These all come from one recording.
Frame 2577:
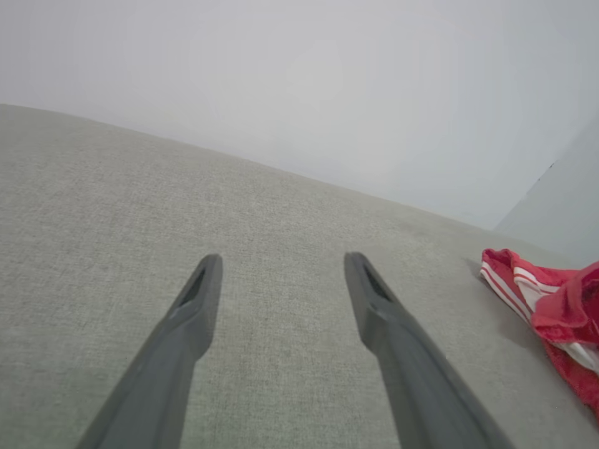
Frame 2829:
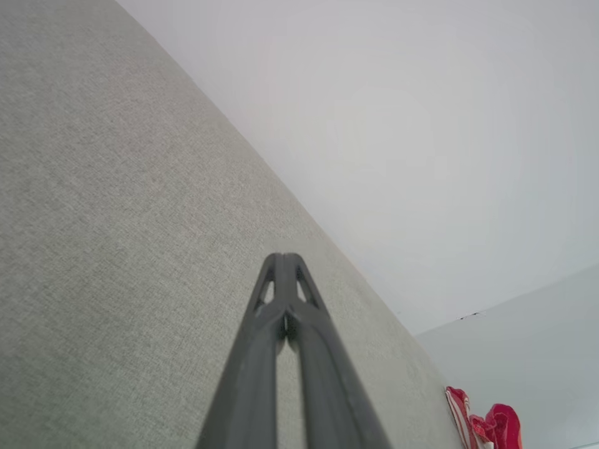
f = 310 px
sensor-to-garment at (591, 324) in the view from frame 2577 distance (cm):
24.4
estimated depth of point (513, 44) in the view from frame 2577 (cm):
52.1
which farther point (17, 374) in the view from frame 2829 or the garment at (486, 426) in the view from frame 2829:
garment at (486, 426) in the view from frame 2829
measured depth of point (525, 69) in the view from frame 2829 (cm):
48.8
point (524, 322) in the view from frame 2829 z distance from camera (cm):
84.0
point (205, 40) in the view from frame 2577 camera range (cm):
46.0
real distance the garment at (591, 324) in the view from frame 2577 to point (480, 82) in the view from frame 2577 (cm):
47.3
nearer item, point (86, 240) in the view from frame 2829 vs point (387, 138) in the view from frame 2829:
point (86, 240) in the view from frame 2829
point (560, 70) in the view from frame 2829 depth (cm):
48.1
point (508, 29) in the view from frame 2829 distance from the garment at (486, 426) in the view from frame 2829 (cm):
62.6
